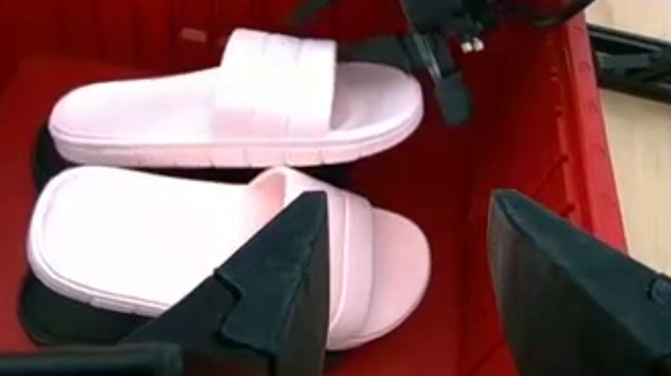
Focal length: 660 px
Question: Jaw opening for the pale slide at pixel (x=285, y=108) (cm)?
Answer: About 8.9 cm, judging by the image.

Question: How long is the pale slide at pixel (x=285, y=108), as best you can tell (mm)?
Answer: Around 243 mm long.

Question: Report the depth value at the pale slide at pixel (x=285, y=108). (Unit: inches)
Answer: Depth: 15.9 in.

